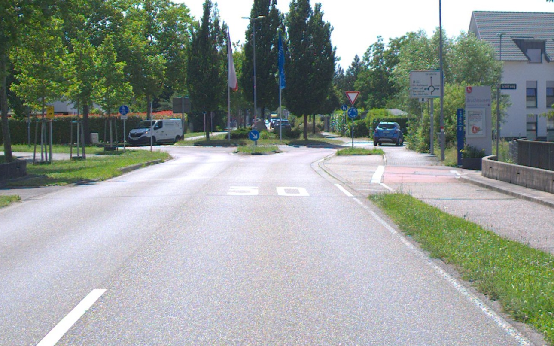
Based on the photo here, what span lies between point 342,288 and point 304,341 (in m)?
3.03

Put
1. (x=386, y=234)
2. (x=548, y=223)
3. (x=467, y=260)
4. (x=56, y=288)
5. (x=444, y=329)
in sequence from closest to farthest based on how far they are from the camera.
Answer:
(x=444, y=329) < (x=56, y=288) < (x=467, y=260) < (x=386, y=234) < (x=548, y=223)

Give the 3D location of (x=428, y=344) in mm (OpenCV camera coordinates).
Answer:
(998, 1119, 9687)

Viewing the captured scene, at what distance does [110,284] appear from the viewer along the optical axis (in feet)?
42.8

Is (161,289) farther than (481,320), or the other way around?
(161,289)

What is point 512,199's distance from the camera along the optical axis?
27.9m

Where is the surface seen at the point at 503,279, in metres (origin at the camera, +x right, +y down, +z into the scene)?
(1.97, 0.92, 12.80)

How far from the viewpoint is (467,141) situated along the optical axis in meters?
62.3

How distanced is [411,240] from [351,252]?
76.5 inches

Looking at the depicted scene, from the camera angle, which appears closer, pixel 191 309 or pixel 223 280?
pixel 191 309

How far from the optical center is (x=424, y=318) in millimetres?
11008

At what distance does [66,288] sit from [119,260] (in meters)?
2.55

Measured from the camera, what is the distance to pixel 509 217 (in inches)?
919

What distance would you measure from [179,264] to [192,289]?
7.05 ft

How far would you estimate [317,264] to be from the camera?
15.1m

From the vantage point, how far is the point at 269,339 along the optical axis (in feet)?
32.6

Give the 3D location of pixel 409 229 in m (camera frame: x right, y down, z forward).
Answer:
(1.79, 0.76, 19.95)

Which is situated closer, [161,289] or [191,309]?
[191,309]

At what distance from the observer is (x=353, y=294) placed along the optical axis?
12571 mm

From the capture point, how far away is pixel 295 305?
11.6m

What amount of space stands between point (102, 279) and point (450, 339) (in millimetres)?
4420

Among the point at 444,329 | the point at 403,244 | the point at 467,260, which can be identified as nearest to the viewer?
the point at 444,329

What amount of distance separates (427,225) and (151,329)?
10004 mm
